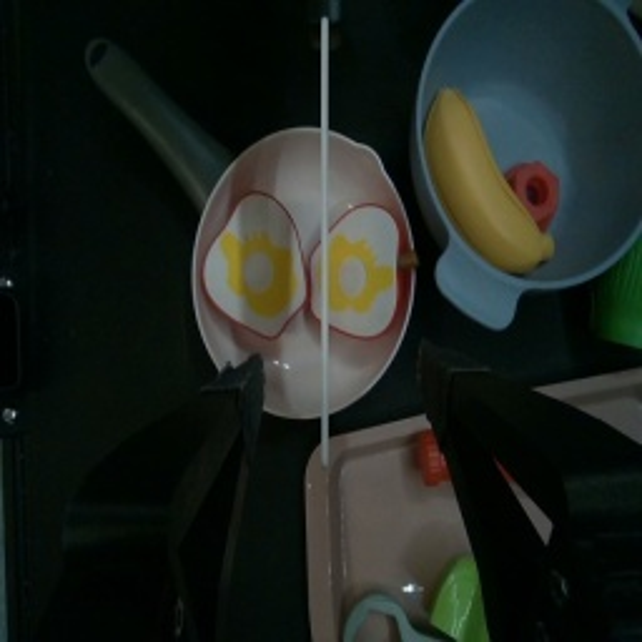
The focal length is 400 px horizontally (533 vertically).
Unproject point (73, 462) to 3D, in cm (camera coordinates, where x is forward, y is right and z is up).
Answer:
(21.6, -13.8, -6.0)

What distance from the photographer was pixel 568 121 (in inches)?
8.62

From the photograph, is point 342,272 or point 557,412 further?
point 342,272

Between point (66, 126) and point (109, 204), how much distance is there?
4.8 centimetres

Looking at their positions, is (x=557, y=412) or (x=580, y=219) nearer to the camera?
(x=557, y=412)

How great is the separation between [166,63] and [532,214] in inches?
8.77

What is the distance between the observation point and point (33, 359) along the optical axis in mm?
221

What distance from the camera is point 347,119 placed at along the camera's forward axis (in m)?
0.239

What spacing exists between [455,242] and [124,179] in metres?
0.186

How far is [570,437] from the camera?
0.266 ft

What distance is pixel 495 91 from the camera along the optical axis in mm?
231

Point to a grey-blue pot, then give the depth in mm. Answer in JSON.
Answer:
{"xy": [527, 151], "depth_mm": 231}

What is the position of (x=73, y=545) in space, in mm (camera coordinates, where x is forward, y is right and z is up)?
(70, -45, -30)

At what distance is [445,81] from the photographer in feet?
0.702

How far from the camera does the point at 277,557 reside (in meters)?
0.214

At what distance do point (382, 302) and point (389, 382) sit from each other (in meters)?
0.035

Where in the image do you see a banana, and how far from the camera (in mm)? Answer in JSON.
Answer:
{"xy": [482, 176], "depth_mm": 199}

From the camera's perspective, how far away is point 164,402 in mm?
219

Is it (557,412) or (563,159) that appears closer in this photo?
(557,412)
